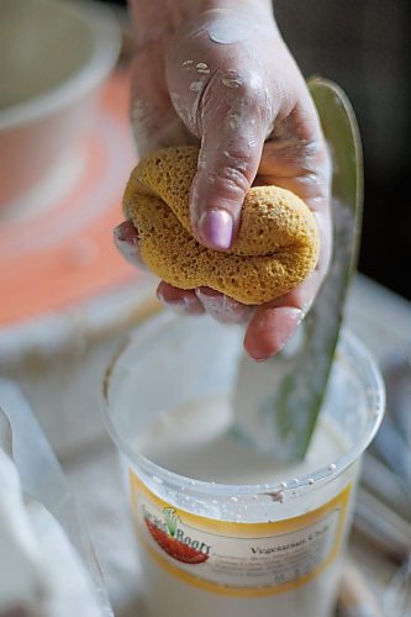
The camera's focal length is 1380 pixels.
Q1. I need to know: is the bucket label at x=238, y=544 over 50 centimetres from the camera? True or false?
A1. true

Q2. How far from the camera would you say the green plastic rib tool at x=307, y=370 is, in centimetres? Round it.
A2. Looks like 64 centimetres.

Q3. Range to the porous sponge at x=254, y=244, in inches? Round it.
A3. Close to 21 inches.

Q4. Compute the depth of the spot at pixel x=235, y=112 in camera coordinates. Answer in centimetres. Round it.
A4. Estimated at 54 centimetres.

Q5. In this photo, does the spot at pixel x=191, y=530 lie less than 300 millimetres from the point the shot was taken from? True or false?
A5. false

